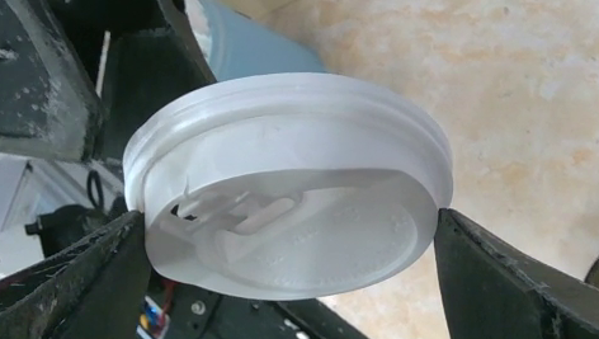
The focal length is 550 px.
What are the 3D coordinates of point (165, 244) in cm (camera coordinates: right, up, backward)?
(-3.3, -1.9, -13.8)

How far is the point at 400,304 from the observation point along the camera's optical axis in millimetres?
457

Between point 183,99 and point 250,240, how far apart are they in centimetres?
4.0

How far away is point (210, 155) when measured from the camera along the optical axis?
4.75 inches

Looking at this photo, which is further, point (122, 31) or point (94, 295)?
point (122, 31)

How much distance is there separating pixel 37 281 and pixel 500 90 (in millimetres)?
398

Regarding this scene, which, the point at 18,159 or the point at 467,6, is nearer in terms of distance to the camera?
the point at 467,6

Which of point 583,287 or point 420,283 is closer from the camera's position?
point 583,287

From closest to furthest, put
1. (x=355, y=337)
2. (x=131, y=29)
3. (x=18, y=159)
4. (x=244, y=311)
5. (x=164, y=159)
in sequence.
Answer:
1. (x=164, y=159)
2. (x=131, y=29)
3. (x=355, y=337)
4. (x=244, y=311)
5. (x=18, y=159)

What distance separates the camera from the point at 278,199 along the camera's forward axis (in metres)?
0.13

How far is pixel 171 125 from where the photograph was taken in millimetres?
123

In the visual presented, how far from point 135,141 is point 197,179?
2.1 cm

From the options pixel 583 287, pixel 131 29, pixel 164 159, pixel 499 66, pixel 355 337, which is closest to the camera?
pixel 583 287

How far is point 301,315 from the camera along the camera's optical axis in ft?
1.68

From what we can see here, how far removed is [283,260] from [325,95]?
51mm

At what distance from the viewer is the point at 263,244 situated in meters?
0.14

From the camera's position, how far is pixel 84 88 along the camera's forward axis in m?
0.12

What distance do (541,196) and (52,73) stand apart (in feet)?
1.20

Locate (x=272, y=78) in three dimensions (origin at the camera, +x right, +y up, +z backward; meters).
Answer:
(-0.006, 0.020, -0.120)

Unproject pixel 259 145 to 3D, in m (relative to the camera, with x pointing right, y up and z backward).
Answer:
(-0.009, 0.005, -0.118)

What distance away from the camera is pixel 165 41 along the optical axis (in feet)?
0.59

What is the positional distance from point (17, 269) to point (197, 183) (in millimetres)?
408

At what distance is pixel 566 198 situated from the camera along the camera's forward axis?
1.289 feet
